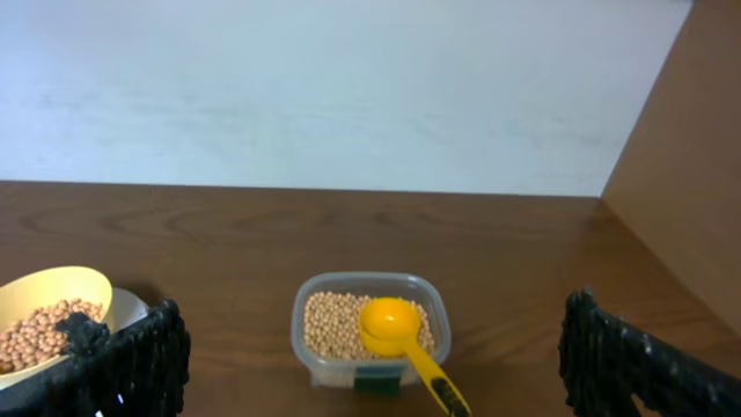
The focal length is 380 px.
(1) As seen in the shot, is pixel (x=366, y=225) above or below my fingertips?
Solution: above
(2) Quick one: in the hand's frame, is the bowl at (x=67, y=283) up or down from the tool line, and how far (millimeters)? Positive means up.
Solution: -163
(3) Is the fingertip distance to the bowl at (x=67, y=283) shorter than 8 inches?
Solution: no
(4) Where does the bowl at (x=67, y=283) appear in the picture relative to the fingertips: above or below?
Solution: above
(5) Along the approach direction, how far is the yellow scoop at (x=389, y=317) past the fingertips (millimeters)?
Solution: 242
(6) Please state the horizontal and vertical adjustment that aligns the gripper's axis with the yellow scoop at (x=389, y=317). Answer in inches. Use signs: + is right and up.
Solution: (0.9, -7.9)
